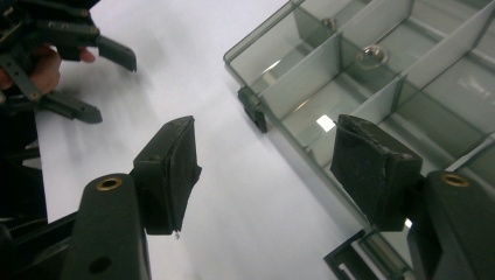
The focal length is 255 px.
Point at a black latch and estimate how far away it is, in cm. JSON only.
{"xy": [254, 110], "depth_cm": 17.2}
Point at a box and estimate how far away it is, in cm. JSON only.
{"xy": [352, 98], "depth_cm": 18.1}
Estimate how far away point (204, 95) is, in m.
0.23
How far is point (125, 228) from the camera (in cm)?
5.5
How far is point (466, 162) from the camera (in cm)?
13.4
